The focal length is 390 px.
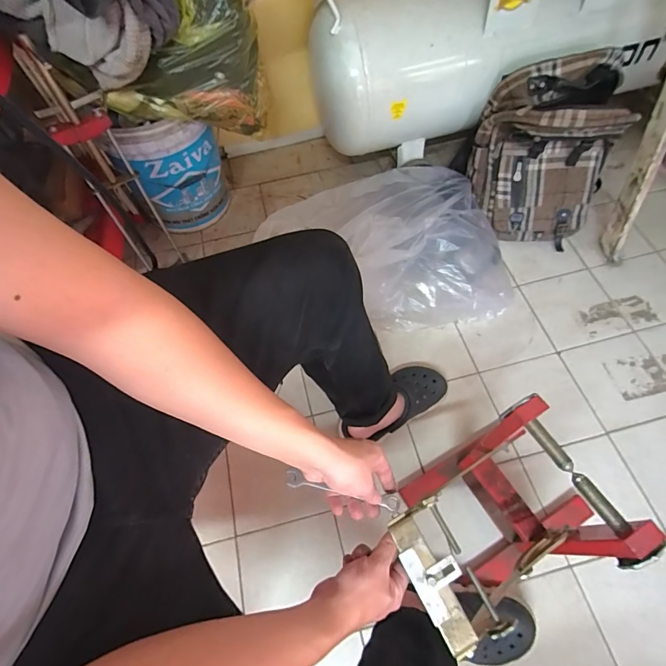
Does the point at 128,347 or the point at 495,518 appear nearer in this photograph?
the point at 128,347

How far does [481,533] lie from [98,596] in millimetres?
656

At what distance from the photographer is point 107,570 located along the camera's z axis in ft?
0.942

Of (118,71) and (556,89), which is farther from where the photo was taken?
(556,89)

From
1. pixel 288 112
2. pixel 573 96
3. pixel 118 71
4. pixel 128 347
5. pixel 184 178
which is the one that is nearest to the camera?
pixel 128 347

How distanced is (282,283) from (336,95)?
72.0cm

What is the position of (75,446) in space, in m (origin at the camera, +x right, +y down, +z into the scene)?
(-0.202, 0.089, 0.303)

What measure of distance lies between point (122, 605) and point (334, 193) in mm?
805

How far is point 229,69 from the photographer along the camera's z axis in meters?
0.761

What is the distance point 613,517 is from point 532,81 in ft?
2.712

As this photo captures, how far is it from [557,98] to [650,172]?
0.258m

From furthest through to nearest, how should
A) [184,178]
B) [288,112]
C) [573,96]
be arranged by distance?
[288,112], [184,178], [573,96]

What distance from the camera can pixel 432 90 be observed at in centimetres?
90.6

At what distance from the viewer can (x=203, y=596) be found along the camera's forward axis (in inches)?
12.51

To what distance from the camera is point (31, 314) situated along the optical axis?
0.233 meters

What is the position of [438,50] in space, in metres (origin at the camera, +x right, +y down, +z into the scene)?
(0.229, -0.615, 0.842)

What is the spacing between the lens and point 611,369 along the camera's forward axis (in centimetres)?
84.7

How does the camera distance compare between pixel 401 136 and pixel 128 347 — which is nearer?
pixel 128 347

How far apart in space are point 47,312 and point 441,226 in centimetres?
79.2

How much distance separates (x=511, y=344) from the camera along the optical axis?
35.51 inches

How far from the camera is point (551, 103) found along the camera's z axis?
2.605 feet

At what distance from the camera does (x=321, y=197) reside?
2.832 ft

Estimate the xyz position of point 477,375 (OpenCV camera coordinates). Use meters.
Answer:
(0.330, 0.096, 0.883)
